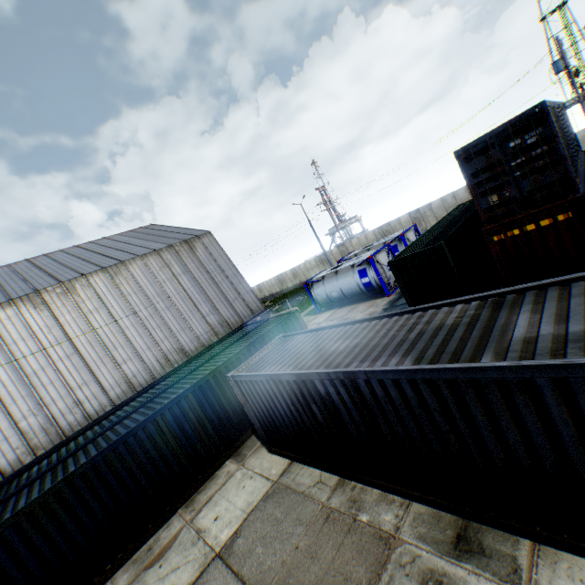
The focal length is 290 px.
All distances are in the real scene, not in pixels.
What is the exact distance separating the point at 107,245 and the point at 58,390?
16411mm

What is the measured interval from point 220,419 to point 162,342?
1413 cm

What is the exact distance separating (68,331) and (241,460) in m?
17.2

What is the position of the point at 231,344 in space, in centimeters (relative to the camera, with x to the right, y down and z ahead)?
(-298, 254, 1436)

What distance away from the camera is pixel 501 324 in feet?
15.2

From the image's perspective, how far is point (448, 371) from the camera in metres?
4.11

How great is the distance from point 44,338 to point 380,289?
22553 mm

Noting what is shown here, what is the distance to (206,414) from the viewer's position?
10.5 m

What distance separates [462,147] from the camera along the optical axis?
10.3m

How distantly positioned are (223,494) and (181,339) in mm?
16368

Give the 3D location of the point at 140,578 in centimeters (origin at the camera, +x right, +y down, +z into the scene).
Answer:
(-386, 725, 742)

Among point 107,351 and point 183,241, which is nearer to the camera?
point 107,351

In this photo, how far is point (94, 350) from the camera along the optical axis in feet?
66.7

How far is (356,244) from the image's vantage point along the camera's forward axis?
128 ft

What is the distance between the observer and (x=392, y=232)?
115 ft

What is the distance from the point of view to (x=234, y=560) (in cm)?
655

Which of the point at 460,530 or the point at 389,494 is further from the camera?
the point at 389,494

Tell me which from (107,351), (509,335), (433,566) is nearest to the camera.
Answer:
(509,335)

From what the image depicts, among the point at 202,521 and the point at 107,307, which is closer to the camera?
the point at 202,521

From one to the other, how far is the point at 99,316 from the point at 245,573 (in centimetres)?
2053

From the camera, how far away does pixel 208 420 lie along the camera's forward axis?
34.6 feet

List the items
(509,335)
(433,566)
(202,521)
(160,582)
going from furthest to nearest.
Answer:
1. (202,521)
2. (160,582)
3. (433,566)
4. (509,335)

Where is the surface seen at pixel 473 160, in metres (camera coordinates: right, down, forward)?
(6.31, -4.60, 10.18)
